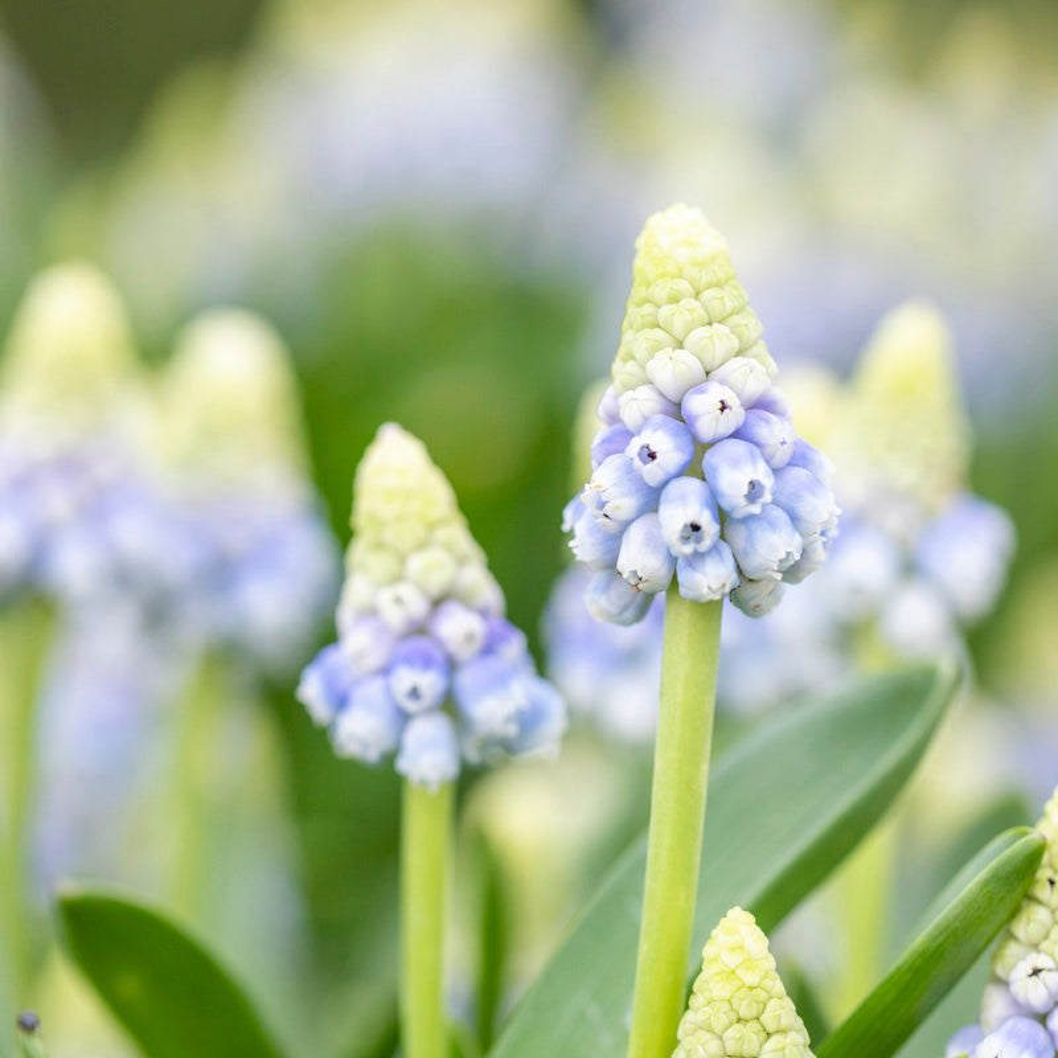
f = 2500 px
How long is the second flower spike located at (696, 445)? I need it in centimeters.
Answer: 3.4 cm end to end.
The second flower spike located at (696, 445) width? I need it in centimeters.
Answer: Somewhere near 2.0 cm.
